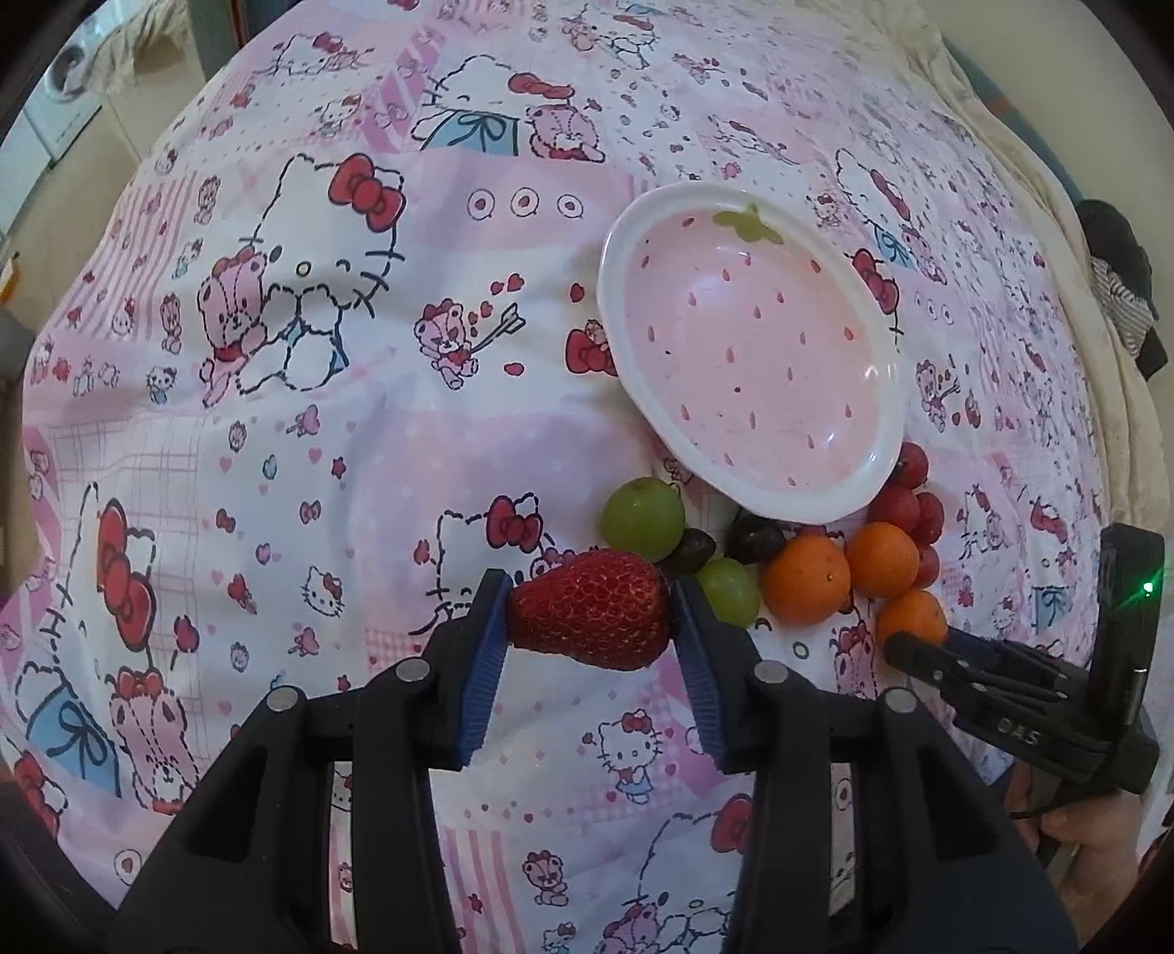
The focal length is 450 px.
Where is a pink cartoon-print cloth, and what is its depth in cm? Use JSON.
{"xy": [293, 441], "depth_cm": 13.8}
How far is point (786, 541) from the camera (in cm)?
19.1
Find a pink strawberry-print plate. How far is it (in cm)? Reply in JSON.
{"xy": [609, 293], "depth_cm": 18.7}
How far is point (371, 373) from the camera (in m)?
0.16
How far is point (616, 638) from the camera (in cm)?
10.7
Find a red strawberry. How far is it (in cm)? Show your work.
Pixel: (589, 623)
Edge pixels: (512, 595), (668, 618)
Span in pixels = √((668 - 512)² + (618 - 595)²) = 158 px
True span ≈ 4.0 cm
Distance from the camera = focal length · true span / span in pixels = 450 · 4.0 / 158 = 11.4 cm
